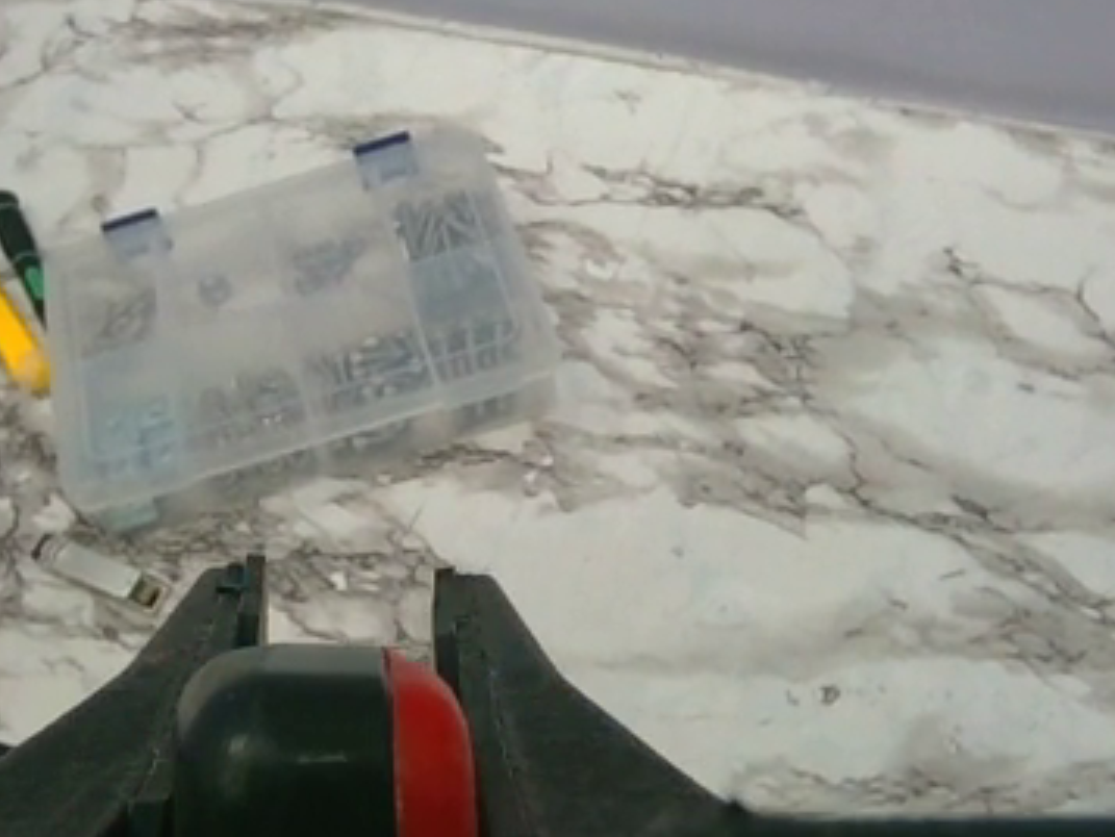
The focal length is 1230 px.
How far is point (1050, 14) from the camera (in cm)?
51.1
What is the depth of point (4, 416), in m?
0.554
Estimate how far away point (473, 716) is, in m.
0.098
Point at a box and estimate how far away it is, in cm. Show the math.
Pixel: (338, 320)
Opposite edges: (54, 401), (524, 259)
Apparent span = √((524 - 54)² + (401 - 259)²) = 491 px
Actual span ≈ 20.0 cm
Distance from the camera = focal length × actual span / apparent span = 1230 × 20.0 / 491 = 50.1 cm
